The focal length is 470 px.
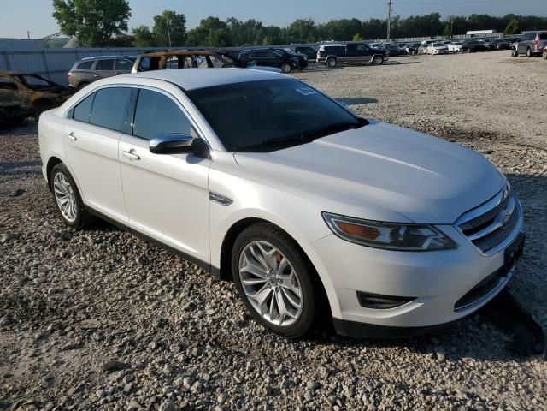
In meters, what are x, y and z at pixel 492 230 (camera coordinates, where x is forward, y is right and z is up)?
(2.82, 1.31, -0.15)

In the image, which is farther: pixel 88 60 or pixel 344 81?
pixel 344 81

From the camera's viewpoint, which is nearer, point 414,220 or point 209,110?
point 414,220

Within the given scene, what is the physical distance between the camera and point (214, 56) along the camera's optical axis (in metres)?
14.5

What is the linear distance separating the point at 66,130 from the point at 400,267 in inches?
146

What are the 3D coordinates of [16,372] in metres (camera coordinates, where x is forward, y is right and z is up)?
(2.92, -1.58, -1.03)

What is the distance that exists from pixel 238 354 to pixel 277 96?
215 centimetres

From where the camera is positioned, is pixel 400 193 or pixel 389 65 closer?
pixel 400 193

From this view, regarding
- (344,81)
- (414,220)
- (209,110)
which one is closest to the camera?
(414,220)

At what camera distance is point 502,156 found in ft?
23.3

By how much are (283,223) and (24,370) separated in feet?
6.09

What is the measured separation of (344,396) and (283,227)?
998 mm

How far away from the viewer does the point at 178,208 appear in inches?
139

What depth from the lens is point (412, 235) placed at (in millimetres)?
2576

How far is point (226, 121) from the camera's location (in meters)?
3.57

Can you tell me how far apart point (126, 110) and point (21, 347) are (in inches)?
80.7

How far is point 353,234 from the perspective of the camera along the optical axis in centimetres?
261

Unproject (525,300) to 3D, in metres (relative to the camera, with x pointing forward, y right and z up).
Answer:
(3.36, 1.79, -0.68)

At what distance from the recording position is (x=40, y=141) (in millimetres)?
5410

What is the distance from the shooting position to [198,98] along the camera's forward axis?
12.0ft

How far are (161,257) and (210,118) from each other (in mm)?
1530

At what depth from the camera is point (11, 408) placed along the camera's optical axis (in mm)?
2607

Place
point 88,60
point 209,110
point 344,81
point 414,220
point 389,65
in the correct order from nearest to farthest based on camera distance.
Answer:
point 414,220, point 209,110, point 88,60, point 344,81, point 389,65
